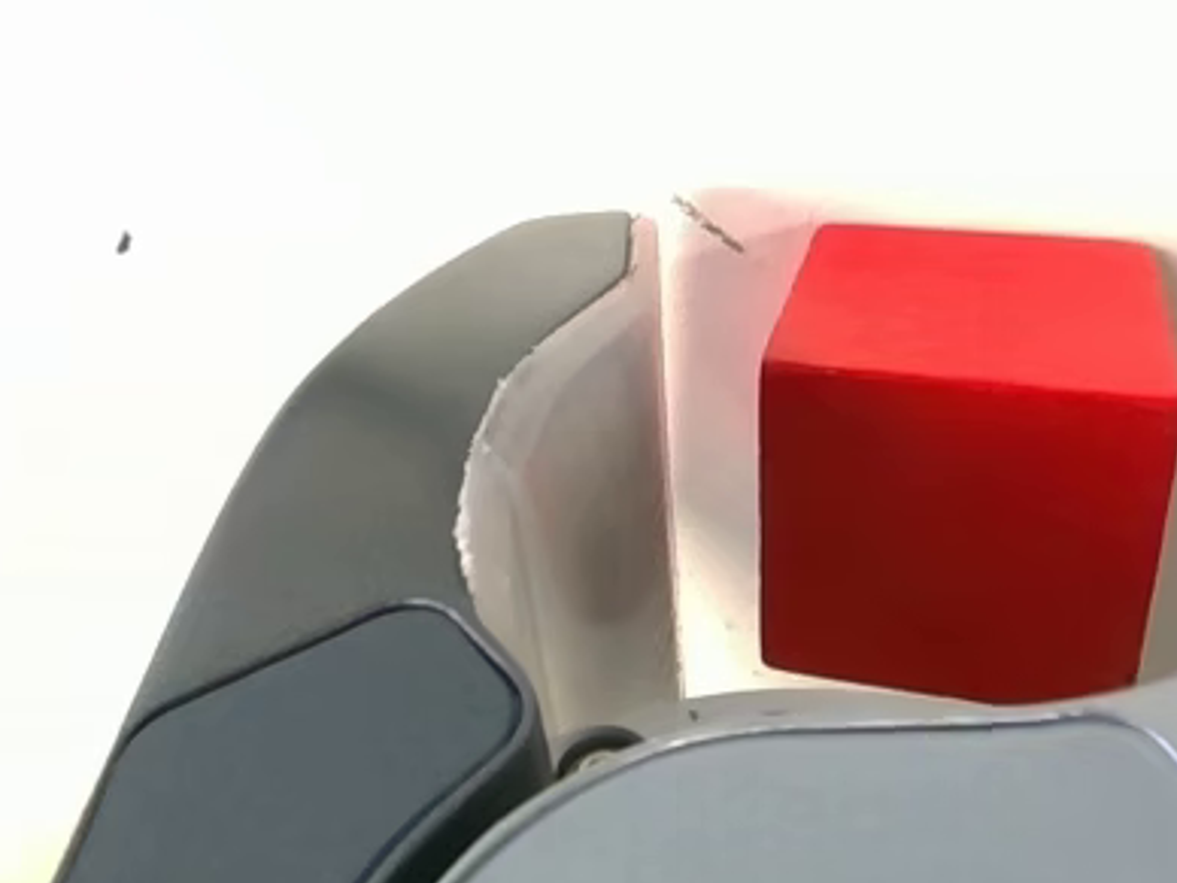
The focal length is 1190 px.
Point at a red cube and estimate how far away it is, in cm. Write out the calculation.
Position in the image: (972, 392)
Edges: (760, 454), (1172, 478)
Apparent size = √((1172 - 760)² + (478 - 454)²) = 413 px
Actual size ≈ 3.9 cm
Distance = focal length · actual size / apparent size = 1190 · 3.9 / 413 = 11.2 cm
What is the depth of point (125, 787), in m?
0.07
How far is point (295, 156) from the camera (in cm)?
17.3
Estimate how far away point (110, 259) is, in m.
0.19
